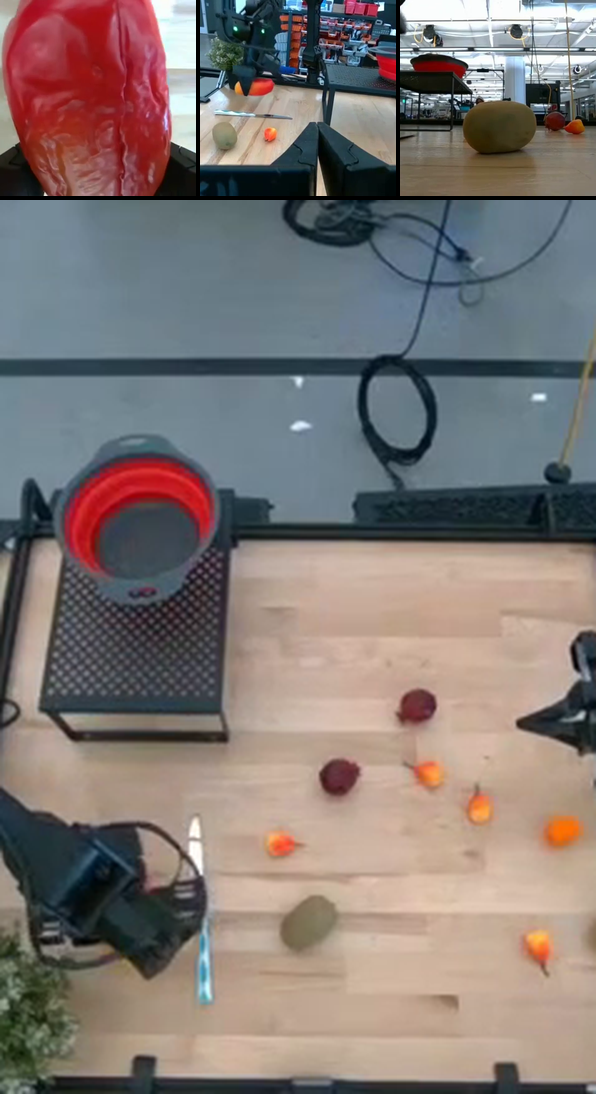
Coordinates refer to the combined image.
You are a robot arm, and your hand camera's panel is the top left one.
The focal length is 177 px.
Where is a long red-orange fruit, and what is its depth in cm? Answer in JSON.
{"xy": [86, 98], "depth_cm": 5.9}
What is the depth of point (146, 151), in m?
0.06
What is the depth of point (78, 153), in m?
0.06
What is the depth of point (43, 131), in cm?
6.1
